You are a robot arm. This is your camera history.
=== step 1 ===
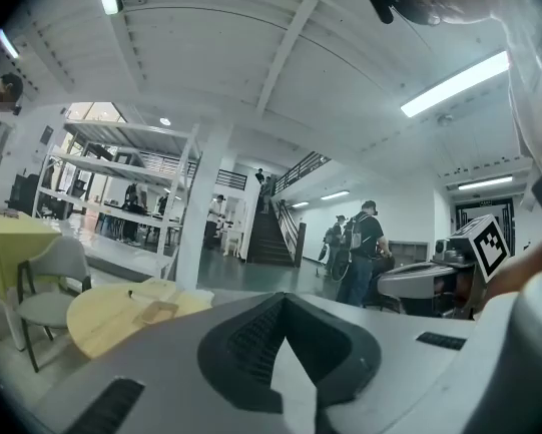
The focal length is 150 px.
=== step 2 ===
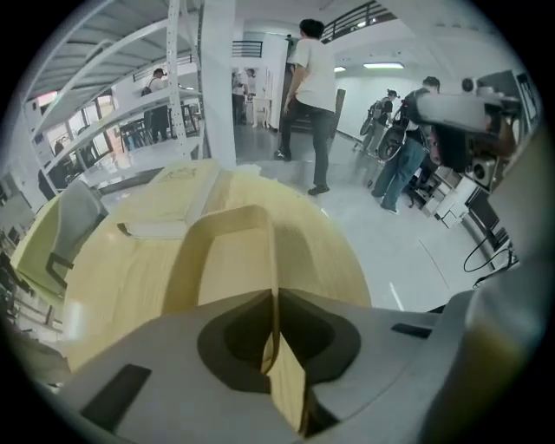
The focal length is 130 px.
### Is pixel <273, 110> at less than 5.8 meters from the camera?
yes

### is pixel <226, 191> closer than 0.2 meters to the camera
no

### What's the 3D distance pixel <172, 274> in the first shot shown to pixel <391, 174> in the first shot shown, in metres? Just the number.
4.55

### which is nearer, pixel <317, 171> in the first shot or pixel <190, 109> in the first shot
pixel <190, 109> in the first shot

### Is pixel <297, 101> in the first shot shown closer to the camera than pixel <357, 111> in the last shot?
yes

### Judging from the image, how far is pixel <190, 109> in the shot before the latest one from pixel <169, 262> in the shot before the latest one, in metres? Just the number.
2.10

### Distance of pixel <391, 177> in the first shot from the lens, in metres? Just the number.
2.88

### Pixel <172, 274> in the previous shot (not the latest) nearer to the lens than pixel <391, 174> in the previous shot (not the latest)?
yes

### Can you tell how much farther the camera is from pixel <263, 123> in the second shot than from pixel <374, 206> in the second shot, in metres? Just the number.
1.59

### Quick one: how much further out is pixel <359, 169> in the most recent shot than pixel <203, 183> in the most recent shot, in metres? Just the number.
1.55

